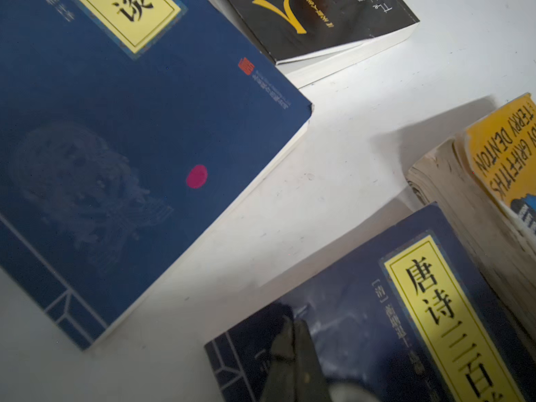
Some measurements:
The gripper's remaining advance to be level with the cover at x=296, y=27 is 10.2 cm.
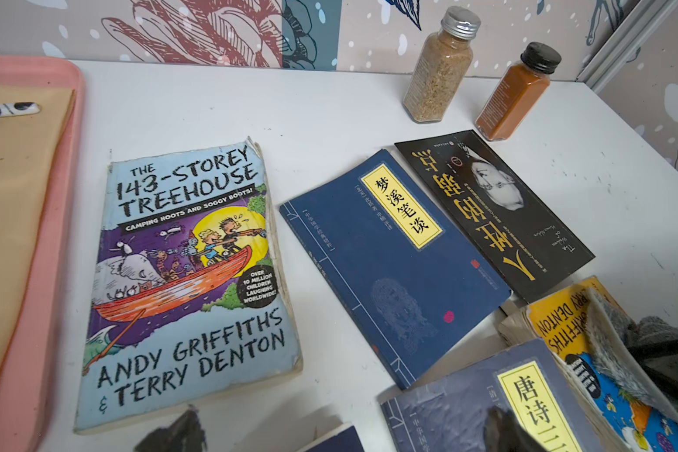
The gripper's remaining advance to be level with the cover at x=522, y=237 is 23.6 cm.
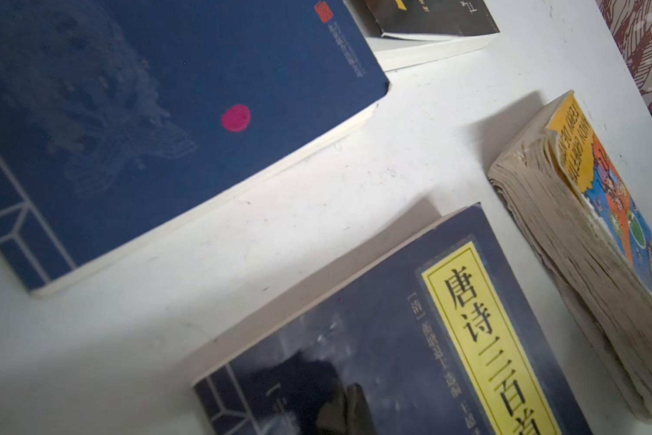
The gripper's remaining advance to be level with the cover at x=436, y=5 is 15.5 cm.
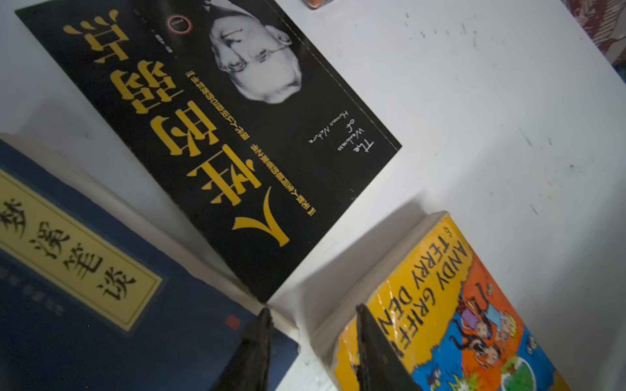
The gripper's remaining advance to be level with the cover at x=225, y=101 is 10.0 cm.
